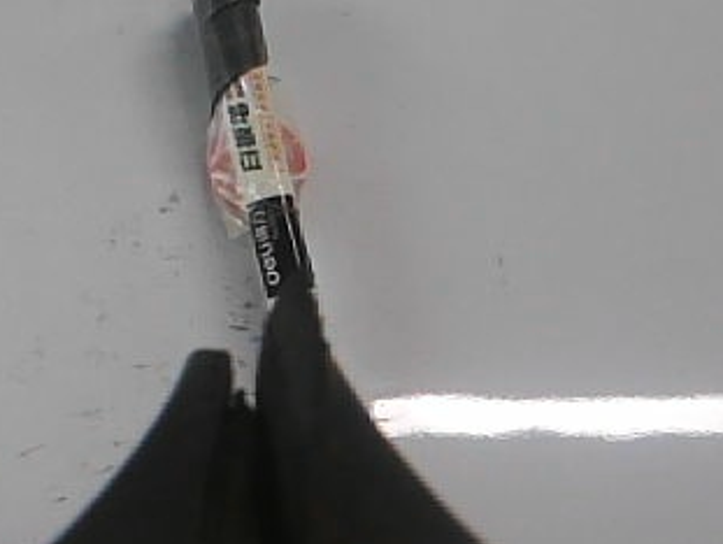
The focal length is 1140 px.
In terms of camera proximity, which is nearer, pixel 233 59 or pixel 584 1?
pixel 233 59

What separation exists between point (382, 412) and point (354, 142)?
0.270ft

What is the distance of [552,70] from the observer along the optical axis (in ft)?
1.19

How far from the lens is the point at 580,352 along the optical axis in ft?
1.14

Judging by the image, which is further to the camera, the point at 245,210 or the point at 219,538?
the point at 245,210

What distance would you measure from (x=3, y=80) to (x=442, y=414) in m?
0.17

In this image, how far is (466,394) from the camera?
13.49 inches

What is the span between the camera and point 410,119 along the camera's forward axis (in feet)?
1.17

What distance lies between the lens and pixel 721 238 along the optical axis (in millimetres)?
355

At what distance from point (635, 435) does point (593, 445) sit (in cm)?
1.2

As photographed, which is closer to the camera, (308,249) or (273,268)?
(273,268)

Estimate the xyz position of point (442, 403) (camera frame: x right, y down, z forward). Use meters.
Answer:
(0.023, 0.038, 0.342)

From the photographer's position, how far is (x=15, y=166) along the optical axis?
346mm

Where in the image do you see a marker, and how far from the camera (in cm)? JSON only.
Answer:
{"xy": [252, 138], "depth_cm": 32.3}

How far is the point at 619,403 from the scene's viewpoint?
13.58 inches

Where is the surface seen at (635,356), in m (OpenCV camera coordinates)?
(0.080, 0.024, 0.348)

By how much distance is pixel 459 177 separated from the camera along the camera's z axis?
1.160ft

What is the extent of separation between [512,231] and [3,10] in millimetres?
176
